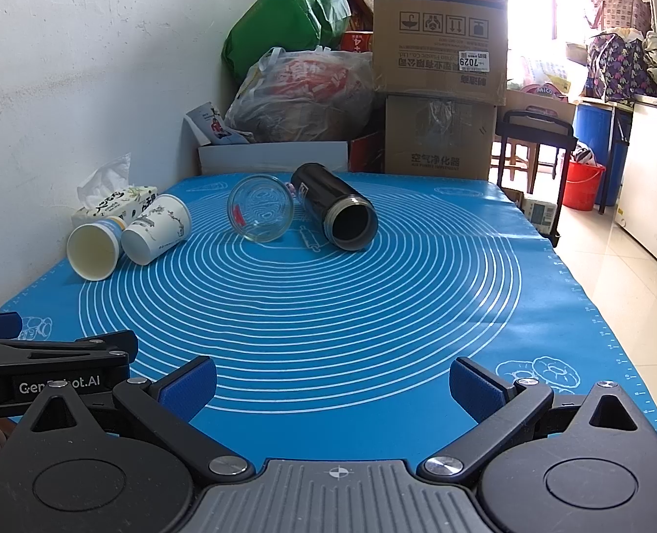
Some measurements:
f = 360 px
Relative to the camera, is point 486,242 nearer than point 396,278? No.
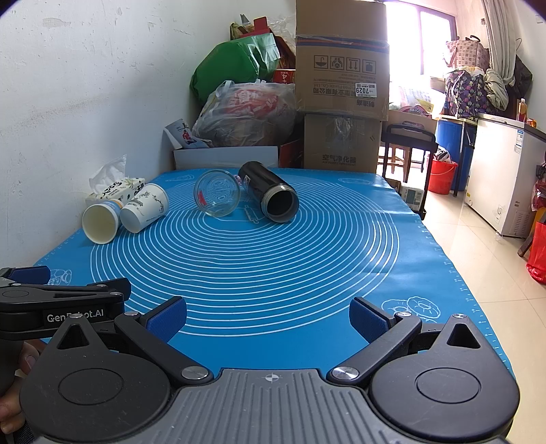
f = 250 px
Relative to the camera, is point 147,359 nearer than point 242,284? Yes.
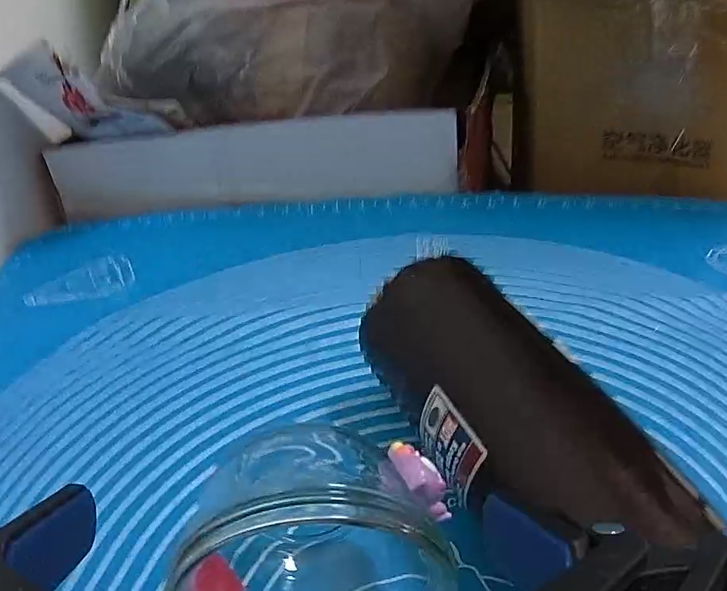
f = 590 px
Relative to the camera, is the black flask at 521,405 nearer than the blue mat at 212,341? Yes.
